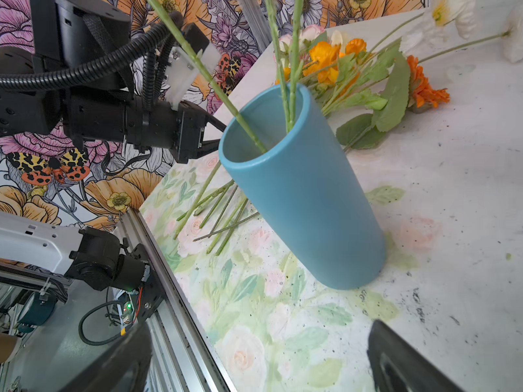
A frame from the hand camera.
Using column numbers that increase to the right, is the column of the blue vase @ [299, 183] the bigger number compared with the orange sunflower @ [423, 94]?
no
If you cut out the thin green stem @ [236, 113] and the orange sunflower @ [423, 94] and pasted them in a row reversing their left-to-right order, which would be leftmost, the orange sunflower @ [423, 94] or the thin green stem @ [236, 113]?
the orange sunflower
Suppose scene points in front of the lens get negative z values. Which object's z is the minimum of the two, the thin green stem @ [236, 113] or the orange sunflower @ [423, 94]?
the orange sunflower
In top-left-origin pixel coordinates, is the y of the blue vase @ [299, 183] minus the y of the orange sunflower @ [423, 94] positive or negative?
positive
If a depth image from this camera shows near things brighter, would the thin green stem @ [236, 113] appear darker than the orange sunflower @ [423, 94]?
no
